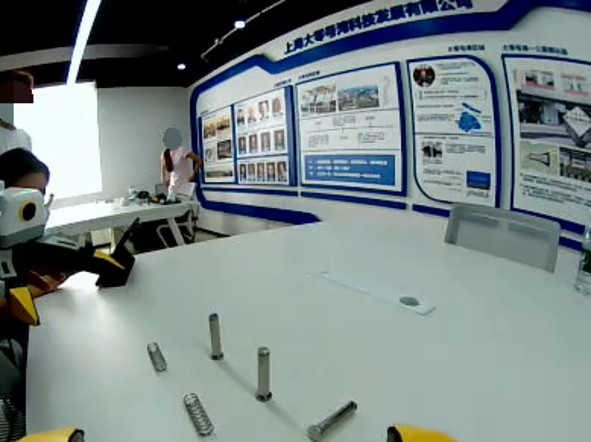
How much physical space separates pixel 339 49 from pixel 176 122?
318.3 cm

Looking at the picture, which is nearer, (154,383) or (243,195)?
(154,383)

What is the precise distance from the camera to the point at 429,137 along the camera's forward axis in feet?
7.075

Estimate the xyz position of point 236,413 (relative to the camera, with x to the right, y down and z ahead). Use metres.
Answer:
(-0.051, 0.181, 0.259)

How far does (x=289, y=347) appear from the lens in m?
0.388

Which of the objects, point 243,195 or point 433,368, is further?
point 243,195

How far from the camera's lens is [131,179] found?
14.442 ft

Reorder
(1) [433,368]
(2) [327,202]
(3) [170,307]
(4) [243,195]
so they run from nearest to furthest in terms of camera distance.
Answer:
(1) [433,368] → (3) [170,307] → (2) [327,202] → (4) [243,195]

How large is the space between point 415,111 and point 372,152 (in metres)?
0.522

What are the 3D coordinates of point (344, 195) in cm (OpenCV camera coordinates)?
(43.8, -23.8, 285.9)

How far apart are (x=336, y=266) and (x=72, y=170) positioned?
453.4 centimetres

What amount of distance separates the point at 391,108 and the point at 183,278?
222.4cm

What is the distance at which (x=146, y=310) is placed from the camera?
48.2 cm

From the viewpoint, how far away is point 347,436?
0.234 meters

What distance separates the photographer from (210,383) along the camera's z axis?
30.4 centimetres

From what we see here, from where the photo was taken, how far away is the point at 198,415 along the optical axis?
0.244 metres

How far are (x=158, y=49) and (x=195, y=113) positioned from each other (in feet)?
4.260

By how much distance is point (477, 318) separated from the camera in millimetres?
471

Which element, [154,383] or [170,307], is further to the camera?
[170,307]

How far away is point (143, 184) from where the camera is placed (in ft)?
14.867

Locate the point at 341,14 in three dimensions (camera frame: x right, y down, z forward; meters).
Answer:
(0.500, -1.893, 2.464)

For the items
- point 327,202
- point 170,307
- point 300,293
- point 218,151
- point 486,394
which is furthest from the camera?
point 218,151

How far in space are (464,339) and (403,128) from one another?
217.6 centimetres
